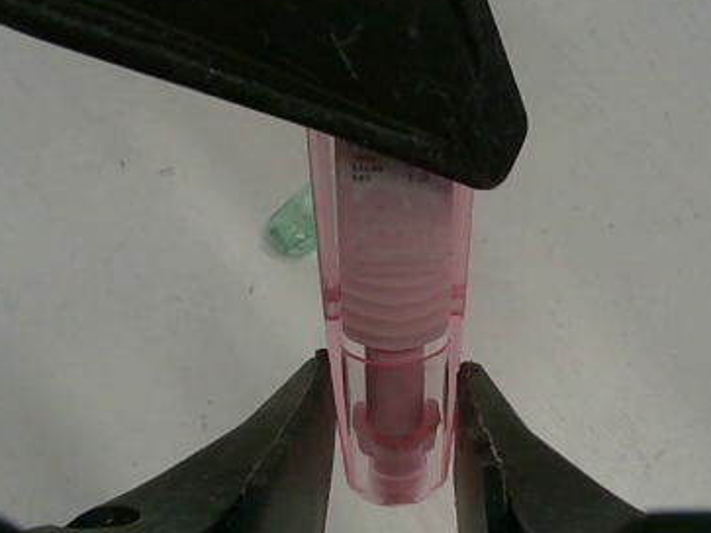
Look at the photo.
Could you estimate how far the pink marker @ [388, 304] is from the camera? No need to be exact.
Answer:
roughly 5 inches
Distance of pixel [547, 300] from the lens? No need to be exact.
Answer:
roughly 12 inches
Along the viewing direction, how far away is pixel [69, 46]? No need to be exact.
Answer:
roughly 3 inches
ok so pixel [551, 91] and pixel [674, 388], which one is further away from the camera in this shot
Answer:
pixel [551, 91]
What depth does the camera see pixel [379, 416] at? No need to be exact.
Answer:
roughly 5 inches
